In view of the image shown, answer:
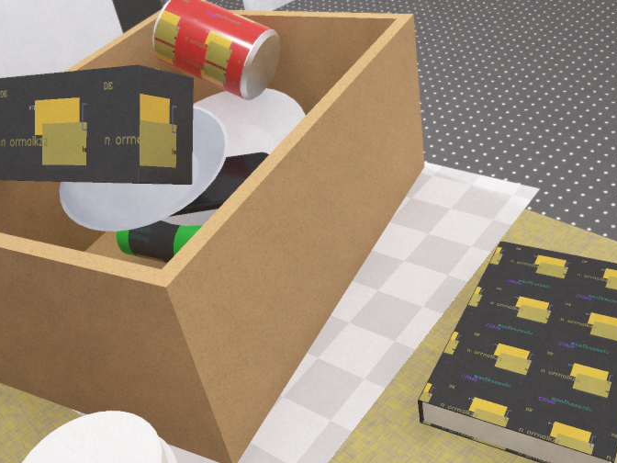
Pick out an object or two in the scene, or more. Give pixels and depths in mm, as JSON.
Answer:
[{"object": "box", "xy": [88, 127], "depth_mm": 504}, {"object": "can", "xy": [217, 46], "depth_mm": 672}, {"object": "book", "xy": [544, 356], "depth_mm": 491}]

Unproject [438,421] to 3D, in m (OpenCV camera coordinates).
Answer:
(0.091, 0.132, 0.486)

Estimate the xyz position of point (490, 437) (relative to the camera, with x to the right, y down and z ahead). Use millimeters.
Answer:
(123, 139, 468)

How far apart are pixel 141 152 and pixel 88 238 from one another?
0.280m

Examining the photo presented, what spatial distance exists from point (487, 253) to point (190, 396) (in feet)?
1.009

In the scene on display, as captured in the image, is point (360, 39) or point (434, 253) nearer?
point (434, 253)

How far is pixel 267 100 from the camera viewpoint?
0.723 metres

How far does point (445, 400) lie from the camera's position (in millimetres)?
475

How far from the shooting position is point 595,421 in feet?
1.454

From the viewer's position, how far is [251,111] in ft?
2.392

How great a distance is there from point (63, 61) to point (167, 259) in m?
0.540

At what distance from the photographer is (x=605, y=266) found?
55.3 cm

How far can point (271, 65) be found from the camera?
714 millimetres

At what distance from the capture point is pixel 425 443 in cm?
48.1

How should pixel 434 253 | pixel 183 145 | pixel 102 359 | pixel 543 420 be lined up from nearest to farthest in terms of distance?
pixel 543 420 → pixel 102 359 → pixel 183 145 → pixel 434 253

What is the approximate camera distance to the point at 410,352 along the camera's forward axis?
1.800ft

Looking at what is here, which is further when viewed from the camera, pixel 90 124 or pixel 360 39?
pixel 360 39

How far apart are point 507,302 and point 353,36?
309 millimetres
